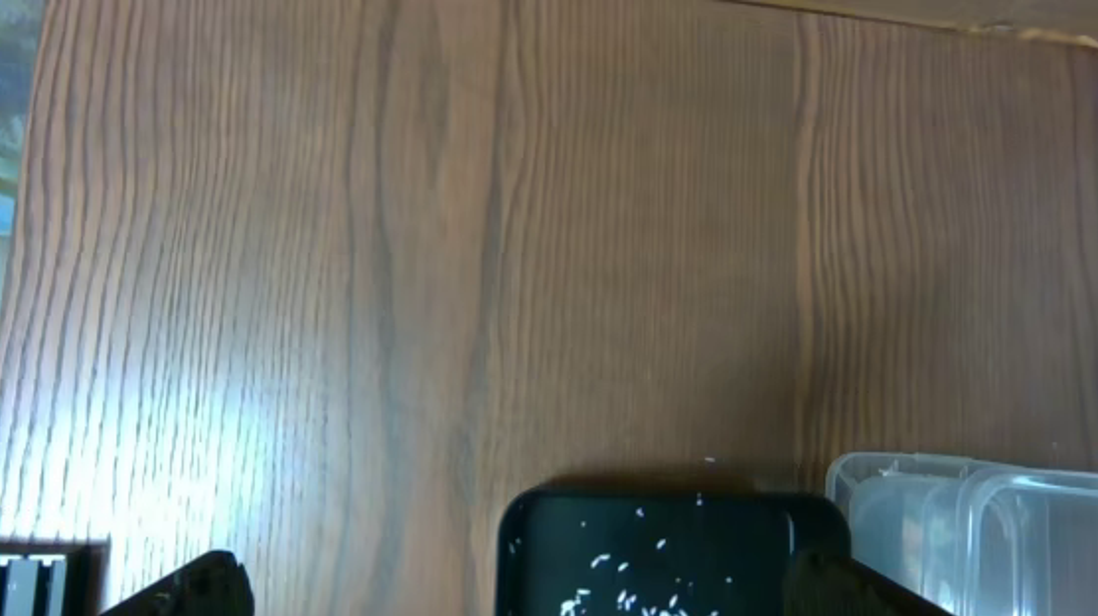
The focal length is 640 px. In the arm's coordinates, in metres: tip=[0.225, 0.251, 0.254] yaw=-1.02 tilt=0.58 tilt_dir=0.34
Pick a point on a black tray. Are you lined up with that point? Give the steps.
Black tray: pixel (733, 536)
Where the gripper would land: (442, 469)
Error right in the picture ≈ 0.167 m
Error up in the picture ≈ -0.037 m
Picture right, in the arm's axes = (cos(yaw), sin(yaw)) = (cos(-1.02), sin(-1.02)) = (0.523, -0.852)
Picture up, in the arm's axes = (-sin(yaw), cos(yaw)) = (0.852, 0.523)
Move = error right × picture right + error up × picture up = 0.167 × (0.523, -0.852) + (-0.037) × (0.852, 0.523) = (0.056, -0.162) m
Goal = tip + move = (0.225, 0.251) + (0.056, -0.162) = (0.281, 0.089) m
Length of the move = √(0.056² + (-0.162)²) = 0.171 m
Lined up (within 0.02 m)? 0.171 ≥ 0.02, so no
